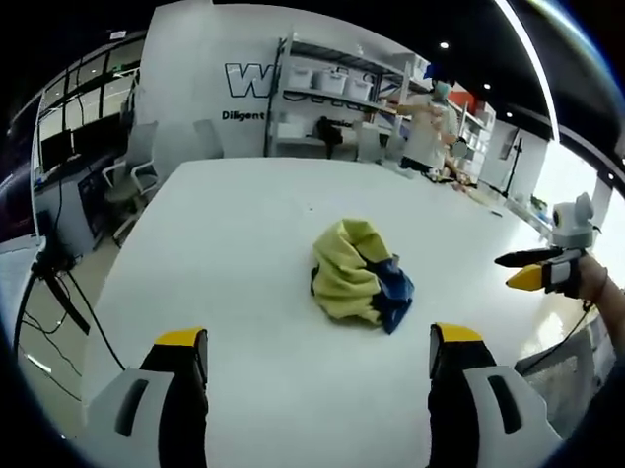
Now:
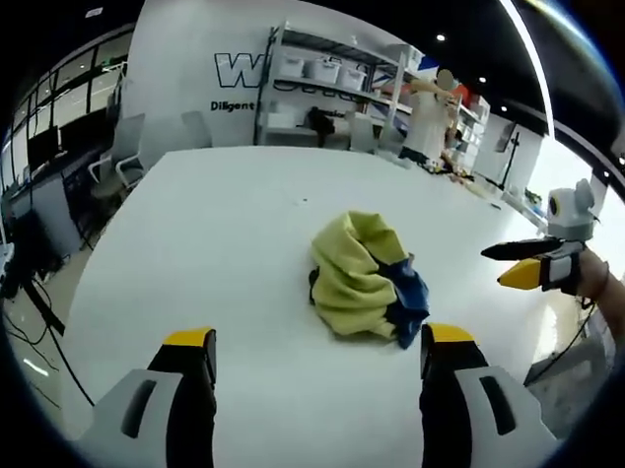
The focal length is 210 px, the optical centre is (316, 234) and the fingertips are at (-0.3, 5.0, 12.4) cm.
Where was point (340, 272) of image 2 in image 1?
[336, 269]
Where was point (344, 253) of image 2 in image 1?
[337, 252]
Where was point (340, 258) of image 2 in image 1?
[336, 257]
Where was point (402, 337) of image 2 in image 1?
[386, 323]
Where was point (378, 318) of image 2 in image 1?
[364, 305]
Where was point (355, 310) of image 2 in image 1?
[345, 298]
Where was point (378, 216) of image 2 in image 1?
[366, 222]
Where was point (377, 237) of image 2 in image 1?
[365, 240]
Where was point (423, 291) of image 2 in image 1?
[406, 285]
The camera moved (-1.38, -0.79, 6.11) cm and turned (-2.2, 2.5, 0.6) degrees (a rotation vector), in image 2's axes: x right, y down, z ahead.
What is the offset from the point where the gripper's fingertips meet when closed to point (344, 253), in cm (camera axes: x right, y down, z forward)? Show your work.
Match in image 1: (337, 252)
Lens distortion: small
With the camera's turn undone = (337, 252) rotated by (2.2, -2.5, -0.6) degrees = (328, 244)
Disparity in x = 328 - 344 = -16 px
Pixels from centre = 328 - 316 = 12 px
Depth = (focal length × move right - pixels from centre × move ahead) / disparity = (210 × (-1.38) - 12 × 6.11) / (-16) = (-289.8 - 73.32) / (-16) = -363.12 / (-16) = 22.7 cm
Right of the camera = (x - centre x) × depth / focal length = (344 - 316) × 22.7 / 210 = 3.0 cm
Down from the camera = (y - centre y) × depth / focal length = (253 - 234) × 22.7 / 210 = 2.1 cm
Offset = (right, down, depth) - fingertips = (3.0, 2.1, 22.7) - (-0.3, 5.0, 12.4) = (3.3, -2.9, 10.3) cm
Between the fingers? no
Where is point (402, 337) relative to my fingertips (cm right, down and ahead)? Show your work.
Match in image 1: (386, 323)
Lens distortion: too large to triangulate
Depth ≈ 21.6 cm
Right of the camera ≈ 10.5 cm
Down from the camera ≈ 12.4 cm
Offset = (right, down, depth) - fingertips = (10.5, 12.4, 21.6) - (-0.3, 5.0, 12.4) = (10.8, 7.4, 9.2) cm
Between the fingers? no
